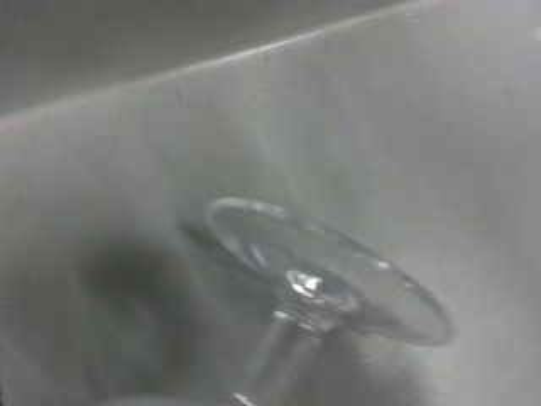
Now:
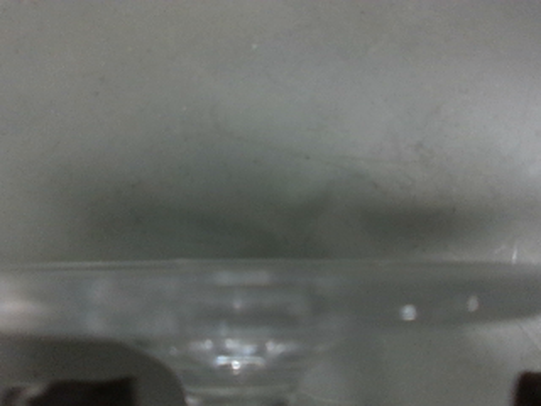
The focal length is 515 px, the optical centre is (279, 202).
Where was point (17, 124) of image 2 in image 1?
[164, 167]
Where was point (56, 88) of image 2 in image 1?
[193, 156]
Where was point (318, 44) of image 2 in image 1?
[342, 185]
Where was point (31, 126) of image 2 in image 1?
[171, 171]
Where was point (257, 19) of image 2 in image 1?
[315, 160]
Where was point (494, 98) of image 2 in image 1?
[424, 246]
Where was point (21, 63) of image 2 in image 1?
[179, 135]
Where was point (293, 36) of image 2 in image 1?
[330, 176]
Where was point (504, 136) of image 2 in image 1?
[423, 268]
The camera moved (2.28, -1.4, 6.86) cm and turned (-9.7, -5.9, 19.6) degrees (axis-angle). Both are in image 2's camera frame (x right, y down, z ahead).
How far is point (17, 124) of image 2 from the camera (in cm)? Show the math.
In image 1: (164, 167)
Lens distortion: small
Corrected for the turn = (164, 167) rotated by (9.7, 5.9, -19.6) degrees = (196, 113)
Parallax in x = 196 - 17 = 179 px
Pixels from centre = 196 - 279 = -83 px
Depth = (focal length · move right - pixels from centre · move ahead) / parallax = (515 · 2.28 - (-83) · 6.86) / 179 = (1174.2 - (-569.38)) / 179 = 1743.58 / 179 = 9.7 cm
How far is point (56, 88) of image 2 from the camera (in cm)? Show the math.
In image 1: (193, 156)
Lens distortion: small
Corrected for the turn = (193, 156) rotated by (9.7, 5.9, -19.6) degrees = (219, 92)
Parallax in x = 219 - 56 = 163 px
Pixels from centre = 219 - 279 = -60 px
Depth = (focal length · move right - pixels from centre · move ahead) / parallax = (515 · 2.28 - (-60) · 6.86) / 163 = (1174.2 - (-411.6)) / 163 = 1585.8 / 163 = 9.7 cm
